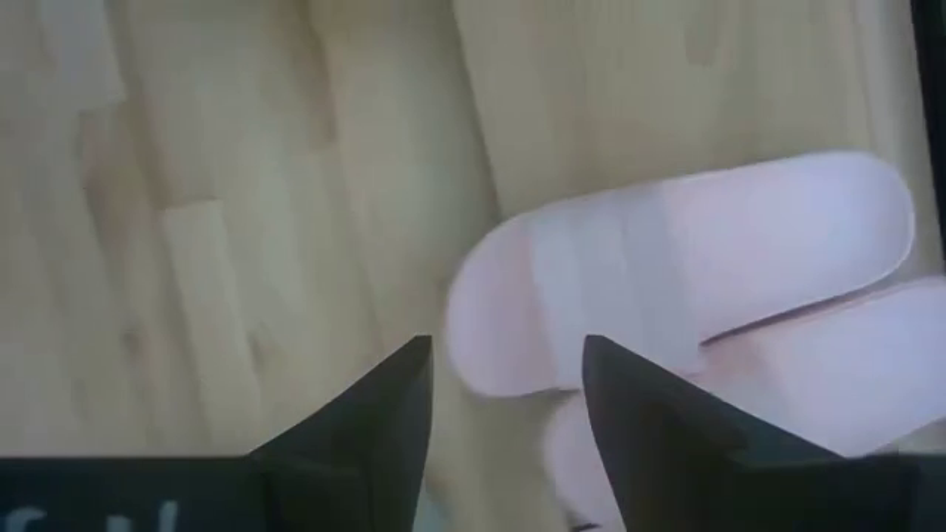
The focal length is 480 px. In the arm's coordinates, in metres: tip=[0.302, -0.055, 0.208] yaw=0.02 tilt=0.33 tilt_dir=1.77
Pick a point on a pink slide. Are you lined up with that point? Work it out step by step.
Pink slide: at (652, 265)
Where the gripper would land: (505, 293)
Gap right in the image ≈ 0.068 m
Gap up in the image ≈ 0.017 m
Image right, in the arm's axes = (cos(yaw), sin(yaw)) = (cos(0.02), sin(0.02)) = (1.000, 0.020)
Image up, in the arm's axes = (-sin(yaw), cos(yaw)) = (-0.020, 1.000)
Move = gap right * image right + gap up * image up = 0.068 * (1.000, 0.020) + 0.017 * (-0.020, 1.000) = (0.068, 0.018) m
Target = tip + move = (0.302, -0.055) + (0.068, 0.018) = (0.370, -0.037) m
Distance to move = sqrt(0.068^2 + 0.018^2) = 0.070 m
Lined up (within 0.02 m)? 0.070 >= 0.02, so no
